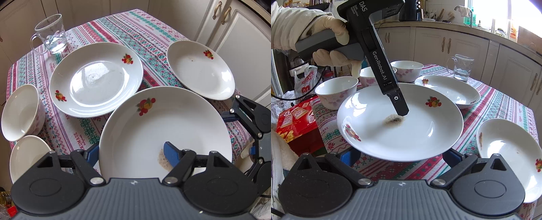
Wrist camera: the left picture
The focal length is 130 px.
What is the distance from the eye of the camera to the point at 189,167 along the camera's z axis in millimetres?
73

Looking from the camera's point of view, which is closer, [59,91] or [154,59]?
[59,91]

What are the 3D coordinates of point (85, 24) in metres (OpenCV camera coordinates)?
(-0.171, -0.311, 0.332)

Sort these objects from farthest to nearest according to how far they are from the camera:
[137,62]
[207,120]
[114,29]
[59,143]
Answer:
1. [114,29]
2. [137,62]
3. [59,143]
4. [207,120]

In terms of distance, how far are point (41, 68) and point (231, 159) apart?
43.9cm

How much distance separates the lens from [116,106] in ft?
0.65

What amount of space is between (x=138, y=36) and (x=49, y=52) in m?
0.27

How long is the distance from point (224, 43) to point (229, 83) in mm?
582

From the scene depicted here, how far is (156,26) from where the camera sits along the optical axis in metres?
0.34

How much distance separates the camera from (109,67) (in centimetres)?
25.3

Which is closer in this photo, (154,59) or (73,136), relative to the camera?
(73,136)

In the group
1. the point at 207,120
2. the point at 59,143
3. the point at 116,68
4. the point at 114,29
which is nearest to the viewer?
the point at 207,120

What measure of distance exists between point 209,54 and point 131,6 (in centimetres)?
91.1

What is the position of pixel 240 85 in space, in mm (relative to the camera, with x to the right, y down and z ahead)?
(702, -193, 597)

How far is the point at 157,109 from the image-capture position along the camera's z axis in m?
0.16

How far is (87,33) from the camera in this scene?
311 millimetres

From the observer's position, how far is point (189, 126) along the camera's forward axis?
0.16 metres

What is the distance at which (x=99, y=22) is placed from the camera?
339mm

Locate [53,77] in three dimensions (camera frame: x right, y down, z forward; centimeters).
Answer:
(-16.1, -7.3, 20.6)

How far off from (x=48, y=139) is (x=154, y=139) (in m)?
0.19

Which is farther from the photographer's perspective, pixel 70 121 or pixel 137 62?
pixel 137 62

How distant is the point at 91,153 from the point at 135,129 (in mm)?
63

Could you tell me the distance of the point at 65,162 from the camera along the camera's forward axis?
0.09 m
